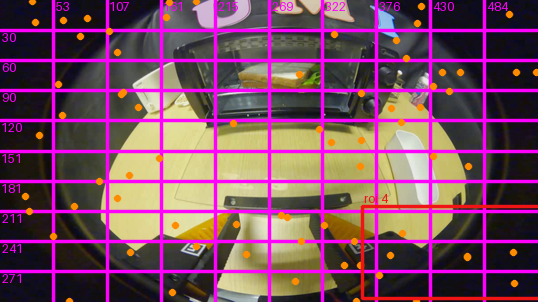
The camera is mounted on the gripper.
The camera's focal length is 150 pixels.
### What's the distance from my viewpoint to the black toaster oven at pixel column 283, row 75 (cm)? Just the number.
18.7

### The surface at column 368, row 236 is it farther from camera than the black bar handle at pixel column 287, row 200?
no

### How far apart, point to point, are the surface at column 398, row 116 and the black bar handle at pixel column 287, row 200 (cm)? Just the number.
41.1

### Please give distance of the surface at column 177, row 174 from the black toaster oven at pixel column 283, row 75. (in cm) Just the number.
24.7

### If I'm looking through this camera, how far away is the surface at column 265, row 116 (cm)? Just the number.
24.5

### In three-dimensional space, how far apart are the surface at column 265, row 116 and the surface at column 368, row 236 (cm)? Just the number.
23.7

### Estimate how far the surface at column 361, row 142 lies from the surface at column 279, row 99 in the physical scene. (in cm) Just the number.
17.5

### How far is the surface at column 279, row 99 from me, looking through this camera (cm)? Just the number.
25.2

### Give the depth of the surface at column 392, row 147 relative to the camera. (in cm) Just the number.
18.3

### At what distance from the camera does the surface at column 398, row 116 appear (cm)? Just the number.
28.0

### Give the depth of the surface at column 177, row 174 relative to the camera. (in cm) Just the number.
21.3

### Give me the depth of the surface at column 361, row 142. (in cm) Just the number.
22.9

